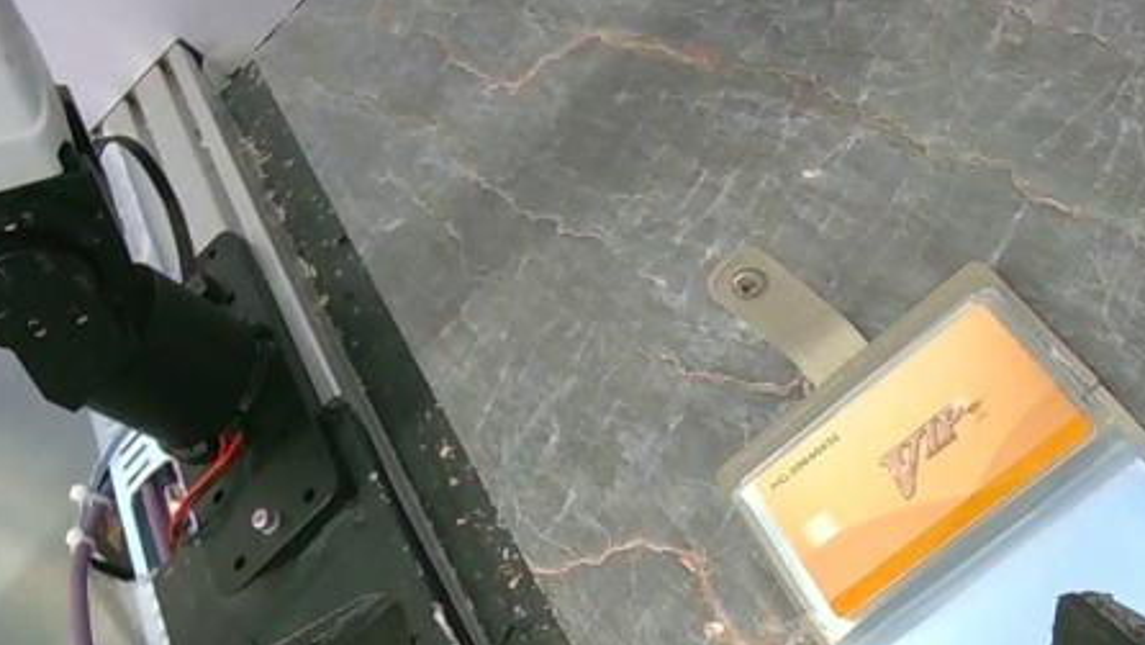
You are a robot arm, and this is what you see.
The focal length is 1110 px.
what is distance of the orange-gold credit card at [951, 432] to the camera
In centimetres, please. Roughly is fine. That's 31 centimetres.
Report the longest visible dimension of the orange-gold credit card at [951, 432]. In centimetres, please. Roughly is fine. close to 9 centimetres
